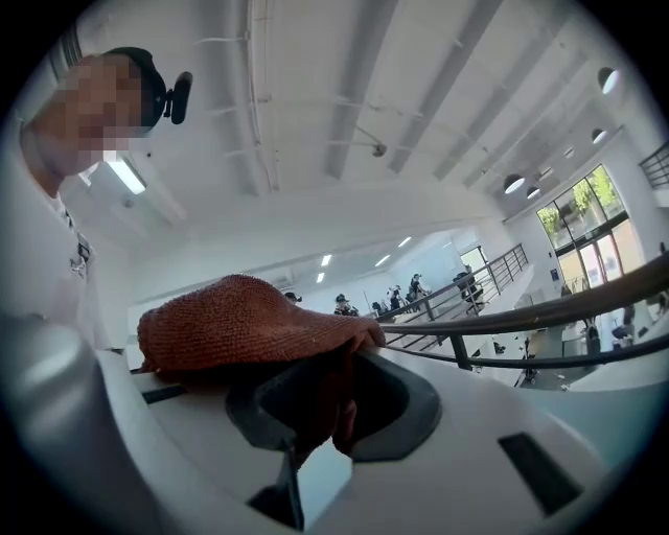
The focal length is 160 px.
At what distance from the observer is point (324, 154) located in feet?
7.457

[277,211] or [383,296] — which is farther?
[383,296]

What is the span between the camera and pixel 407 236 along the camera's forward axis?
2.827m

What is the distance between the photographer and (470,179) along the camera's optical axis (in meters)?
3.487

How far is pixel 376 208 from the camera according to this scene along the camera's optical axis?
2775mm

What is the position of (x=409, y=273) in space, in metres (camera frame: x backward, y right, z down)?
(-5.991, 2.924, 0.257)

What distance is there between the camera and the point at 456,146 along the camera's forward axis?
2.545 metres

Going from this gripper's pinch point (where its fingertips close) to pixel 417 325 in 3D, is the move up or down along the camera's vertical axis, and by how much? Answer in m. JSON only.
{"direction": "down", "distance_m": 0.346}

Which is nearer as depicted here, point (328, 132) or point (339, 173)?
point (328, 132)

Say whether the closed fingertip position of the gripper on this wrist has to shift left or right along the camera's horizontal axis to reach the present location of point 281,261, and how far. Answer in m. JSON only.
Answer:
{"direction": "left", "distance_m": 0.754}

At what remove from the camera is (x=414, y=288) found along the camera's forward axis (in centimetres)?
438.0

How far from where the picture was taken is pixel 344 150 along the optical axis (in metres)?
2.194

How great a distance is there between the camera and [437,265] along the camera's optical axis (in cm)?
524.0

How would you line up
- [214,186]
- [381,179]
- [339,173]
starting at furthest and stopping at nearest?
[381,179], [339,173], [214,186]

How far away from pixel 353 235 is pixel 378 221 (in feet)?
1.994

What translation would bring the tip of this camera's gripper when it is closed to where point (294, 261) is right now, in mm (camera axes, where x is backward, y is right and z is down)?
(-2163, -611, -128)

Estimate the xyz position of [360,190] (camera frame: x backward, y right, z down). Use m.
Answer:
(-2.836, 0.456, -1.465)

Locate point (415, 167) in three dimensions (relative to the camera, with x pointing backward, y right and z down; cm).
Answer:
(-311.6, 185.7, -233.1)

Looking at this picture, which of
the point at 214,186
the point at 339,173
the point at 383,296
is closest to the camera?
the point at 214,186

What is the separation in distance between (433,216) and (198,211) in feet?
14.981

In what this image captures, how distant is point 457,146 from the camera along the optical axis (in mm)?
2544

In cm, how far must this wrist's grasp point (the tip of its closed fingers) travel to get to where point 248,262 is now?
226.8

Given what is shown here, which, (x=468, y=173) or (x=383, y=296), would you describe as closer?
(x=468, y=173)

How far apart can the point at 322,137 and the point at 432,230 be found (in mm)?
2765

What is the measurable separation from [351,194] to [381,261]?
3.957 metres

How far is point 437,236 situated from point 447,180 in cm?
208.7

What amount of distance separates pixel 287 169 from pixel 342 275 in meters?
4.564
